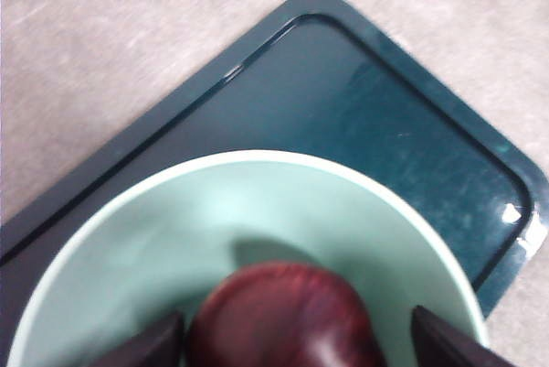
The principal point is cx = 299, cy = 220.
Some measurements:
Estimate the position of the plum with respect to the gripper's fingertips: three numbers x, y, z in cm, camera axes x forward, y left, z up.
(-2.3, 0.4, -0.4)

